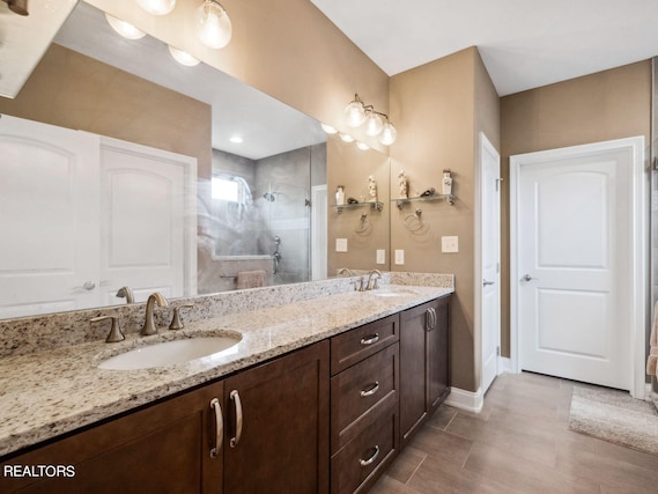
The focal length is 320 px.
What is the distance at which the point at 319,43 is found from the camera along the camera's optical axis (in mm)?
2051

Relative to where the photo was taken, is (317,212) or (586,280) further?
(586,280)

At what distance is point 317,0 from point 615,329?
336cm

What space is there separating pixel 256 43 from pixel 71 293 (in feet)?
4.61

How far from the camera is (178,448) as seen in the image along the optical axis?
77 centimetres

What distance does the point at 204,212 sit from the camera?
4.68 feet

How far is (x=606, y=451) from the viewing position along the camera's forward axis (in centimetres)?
177

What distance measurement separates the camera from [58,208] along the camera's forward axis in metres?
1.02

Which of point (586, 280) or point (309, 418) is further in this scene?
point (586, 280)

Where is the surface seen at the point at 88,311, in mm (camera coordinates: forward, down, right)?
(1074, 213, -789)

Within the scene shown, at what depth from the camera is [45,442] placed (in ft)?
1.91

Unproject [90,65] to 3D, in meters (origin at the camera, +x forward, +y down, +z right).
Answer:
(1.10, -0.61, -0.80)

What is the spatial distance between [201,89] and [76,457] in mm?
1369

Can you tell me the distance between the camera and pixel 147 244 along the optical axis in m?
1.25

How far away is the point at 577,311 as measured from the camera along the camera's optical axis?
271 centimetres

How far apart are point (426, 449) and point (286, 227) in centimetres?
154

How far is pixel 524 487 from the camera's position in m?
1.52

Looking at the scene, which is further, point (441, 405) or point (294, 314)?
point (441, 405)

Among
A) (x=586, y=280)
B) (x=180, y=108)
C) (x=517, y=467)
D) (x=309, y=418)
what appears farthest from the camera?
(x=586, y=280)

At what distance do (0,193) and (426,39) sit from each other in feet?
8.18

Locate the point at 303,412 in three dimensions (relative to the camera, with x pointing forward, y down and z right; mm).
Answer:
(1103, 575, -86)

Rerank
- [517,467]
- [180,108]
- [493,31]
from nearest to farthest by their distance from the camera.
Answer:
[180,108] → [517,467] → [493,31]

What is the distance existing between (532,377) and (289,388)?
9.03ft
